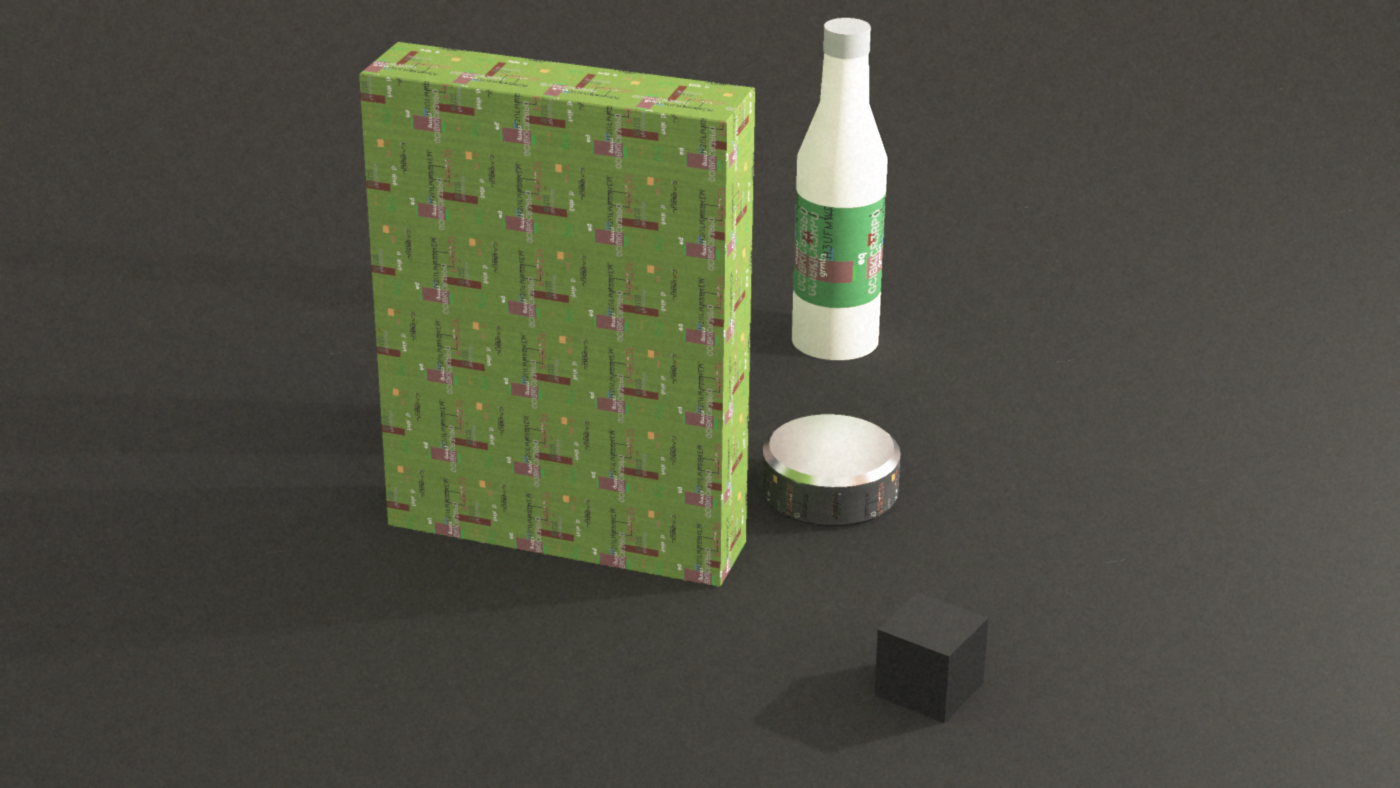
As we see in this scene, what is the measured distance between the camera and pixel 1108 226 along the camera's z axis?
1.862m

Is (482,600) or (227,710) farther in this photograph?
(482,600)

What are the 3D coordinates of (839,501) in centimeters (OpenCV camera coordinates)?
(8.4, 6.5, 147.0)

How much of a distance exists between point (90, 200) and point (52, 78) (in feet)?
0.873

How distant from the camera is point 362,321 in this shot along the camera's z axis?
171.5 cm

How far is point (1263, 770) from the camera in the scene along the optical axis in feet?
4.194

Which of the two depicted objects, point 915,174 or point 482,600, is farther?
point 915,174

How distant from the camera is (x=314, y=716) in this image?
51.67 inches

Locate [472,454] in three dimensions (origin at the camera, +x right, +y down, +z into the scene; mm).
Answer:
(-134, 36, 1435)

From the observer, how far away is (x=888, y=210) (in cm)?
188.4

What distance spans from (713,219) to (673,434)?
140 mm

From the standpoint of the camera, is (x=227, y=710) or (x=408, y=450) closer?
(x=227, y=710)

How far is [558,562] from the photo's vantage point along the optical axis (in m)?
1.447

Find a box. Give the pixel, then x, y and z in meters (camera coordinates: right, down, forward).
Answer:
[562, 306], at (-0.077, -0.049, 1.367)

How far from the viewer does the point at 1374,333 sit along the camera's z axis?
1711mm

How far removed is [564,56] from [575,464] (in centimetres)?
82.3

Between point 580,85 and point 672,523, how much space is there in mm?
264

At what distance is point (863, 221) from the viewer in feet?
5.326
